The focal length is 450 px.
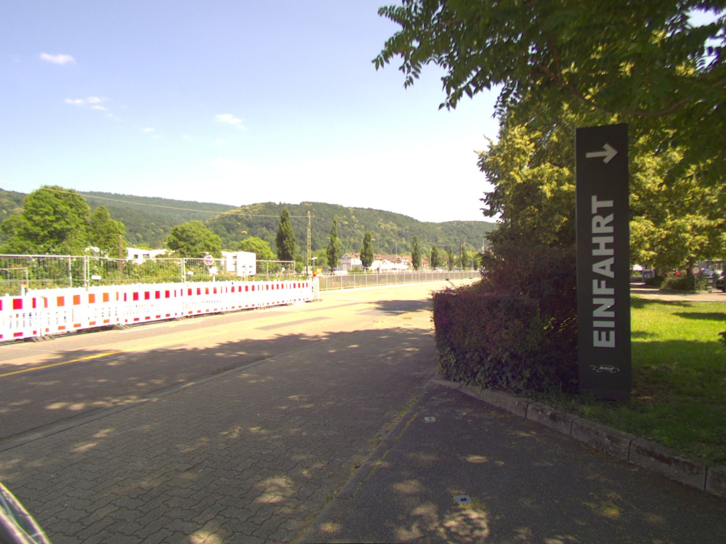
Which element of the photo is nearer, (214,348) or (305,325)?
(214,348)

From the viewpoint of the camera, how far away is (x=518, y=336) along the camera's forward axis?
15.0ft

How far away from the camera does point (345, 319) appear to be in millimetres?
14912

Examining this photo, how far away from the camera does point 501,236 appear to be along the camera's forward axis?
16827mm

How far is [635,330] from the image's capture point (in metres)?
4.65

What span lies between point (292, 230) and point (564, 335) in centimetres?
2998

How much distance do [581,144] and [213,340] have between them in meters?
8.62

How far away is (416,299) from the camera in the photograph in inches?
955

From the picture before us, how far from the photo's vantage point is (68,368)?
745 centimetres

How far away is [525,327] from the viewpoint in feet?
15.0

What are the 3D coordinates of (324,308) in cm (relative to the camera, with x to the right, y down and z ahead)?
(-164, 149, 1916)

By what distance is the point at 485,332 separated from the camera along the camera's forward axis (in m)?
5.01

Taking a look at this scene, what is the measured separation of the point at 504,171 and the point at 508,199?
955 mm

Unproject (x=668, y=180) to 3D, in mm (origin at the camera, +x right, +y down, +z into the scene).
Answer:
(2703, -793, 4043)

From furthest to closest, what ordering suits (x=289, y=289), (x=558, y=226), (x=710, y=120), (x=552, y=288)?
(x=289, y=289), (x=558, y=226), (x=552, y=288), (x=710, y=120)

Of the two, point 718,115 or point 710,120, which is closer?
point 718,115

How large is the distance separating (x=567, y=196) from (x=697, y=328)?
5641mm

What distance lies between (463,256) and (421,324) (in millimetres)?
66716

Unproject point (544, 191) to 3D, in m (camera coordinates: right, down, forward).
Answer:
(6.61, -2.86, 16.54)

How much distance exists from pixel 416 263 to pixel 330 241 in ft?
70.5

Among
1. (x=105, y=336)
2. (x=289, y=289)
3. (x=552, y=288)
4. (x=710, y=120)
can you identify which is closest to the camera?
(x=710, y=120)

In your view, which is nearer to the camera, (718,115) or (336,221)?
(718,115)

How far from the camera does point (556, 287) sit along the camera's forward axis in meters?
5.05
